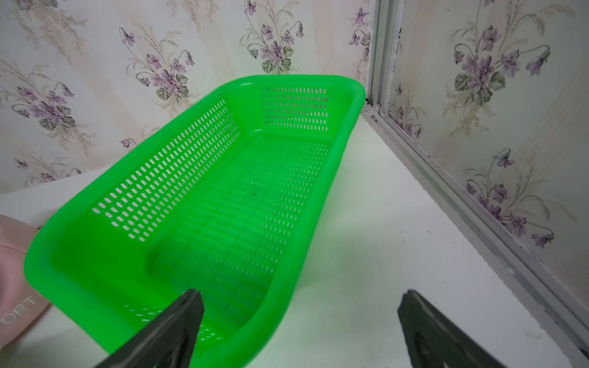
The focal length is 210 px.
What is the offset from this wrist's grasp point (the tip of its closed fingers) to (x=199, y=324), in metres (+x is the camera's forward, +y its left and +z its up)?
(0.006, 0.048, -0.014)

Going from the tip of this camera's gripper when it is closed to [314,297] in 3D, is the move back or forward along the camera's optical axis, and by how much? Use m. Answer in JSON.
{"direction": "forward", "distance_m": 0.117}

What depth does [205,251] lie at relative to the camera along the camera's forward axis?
0.871ft

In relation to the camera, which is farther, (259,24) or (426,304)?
(259,24)

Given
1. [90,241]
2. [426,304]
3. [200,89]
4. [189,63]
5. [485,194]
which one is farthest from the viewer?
[200,89]

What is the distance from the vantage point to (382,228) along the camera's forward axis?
0.249 meters

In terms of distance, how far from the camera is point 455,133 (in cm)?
32.9

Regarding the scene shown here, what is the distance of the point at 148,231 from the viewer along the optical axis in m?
0.274

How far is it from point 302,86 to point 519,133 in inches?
11.44

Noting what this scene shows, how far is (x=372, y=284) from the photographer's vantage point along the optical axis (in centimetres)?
21.1

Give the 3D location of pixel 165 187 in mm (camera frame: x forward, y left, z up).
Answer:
(293, 186, -6)

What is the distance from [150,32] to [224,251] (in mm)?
379

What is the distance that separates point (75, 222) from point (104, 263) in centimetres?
4.9

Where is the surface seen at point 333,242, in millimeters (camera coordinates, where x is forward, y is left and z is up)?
(249, -44, -66)

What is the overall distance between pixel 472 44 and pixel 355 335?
1.188ft

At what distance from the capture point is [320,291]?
215mm

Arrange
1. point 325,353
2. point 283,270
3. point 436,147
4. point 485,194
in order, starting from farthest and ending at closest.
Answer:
1. point 436,147
2. point 485,194
3. point 325,353
4. point 283,270

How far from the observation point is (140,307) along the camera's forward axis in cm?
18.0

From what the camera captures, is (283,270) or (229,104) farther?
(229,104)

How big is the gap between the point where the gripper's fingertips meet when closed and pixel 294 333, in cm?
12.9

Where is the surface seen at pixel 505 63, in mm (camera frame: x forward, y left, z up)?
(244, -248, 132)

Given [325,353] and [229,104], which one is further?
[229,104]

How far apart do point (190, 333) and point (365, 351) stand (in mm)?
155

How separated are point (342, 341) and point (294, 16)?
47.1 cm

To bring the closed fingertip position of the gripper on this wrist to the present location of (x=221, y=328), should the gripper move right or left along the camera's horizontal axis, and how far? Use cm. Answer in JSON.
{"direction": "left", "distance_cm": 7.4}

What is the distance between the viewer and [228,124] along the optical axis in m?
0.382

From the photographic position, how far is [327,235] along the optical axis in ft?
0.839
